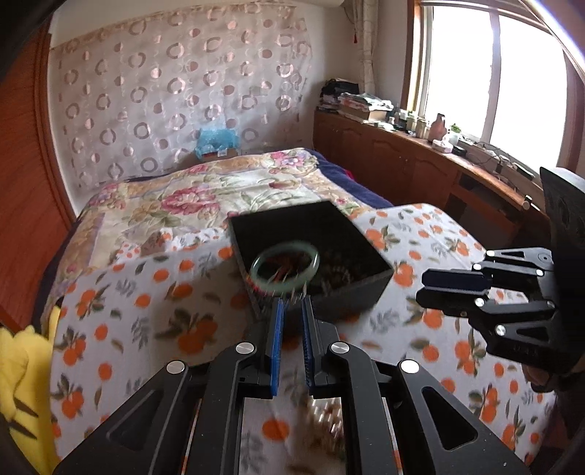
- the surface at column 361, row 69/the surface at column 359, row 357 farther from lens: the surface at column 361, row 69
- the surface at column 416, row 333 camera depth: 20 cm
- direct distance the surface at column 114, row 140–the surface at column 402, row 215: 206 cm
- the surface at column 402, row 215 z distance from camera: 37 cm
